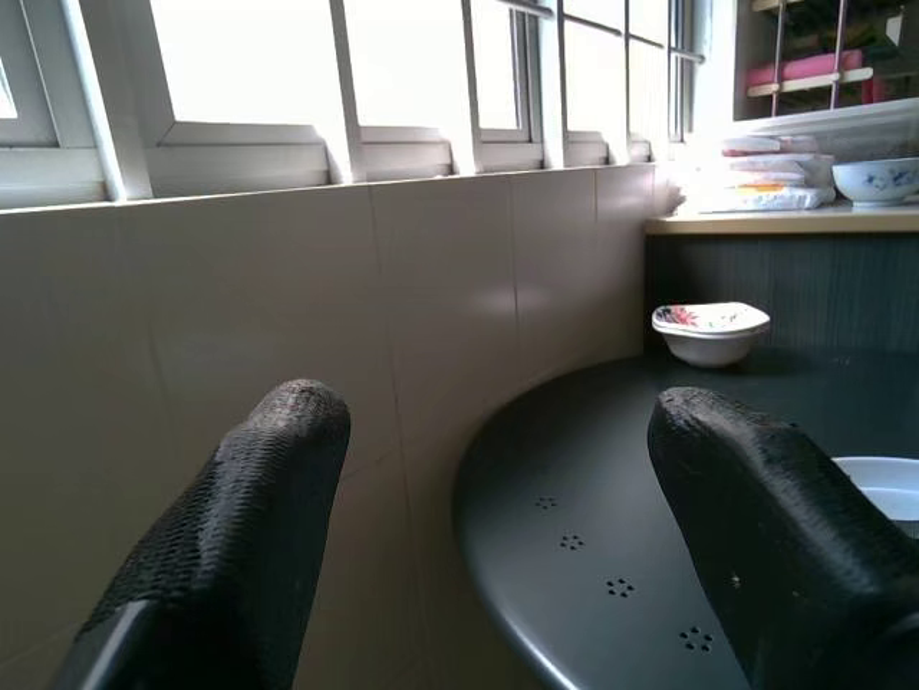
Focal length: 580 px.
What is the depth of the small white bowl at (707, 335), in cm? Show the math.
Physical size ~ 10.7 cm
Endpoints: (664, 337), (762, 333)
Apparent size = sqrt((762 - 664)**2 + (337 - 333)**2) = 98 px
Depth = focal length * physical size / apparent size = 580 * 10.7 / 98 = 63.3 cm
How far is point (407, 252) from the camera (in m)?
0.49
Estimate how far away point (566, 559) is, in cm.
37.4
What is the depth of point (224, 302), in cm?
37.2
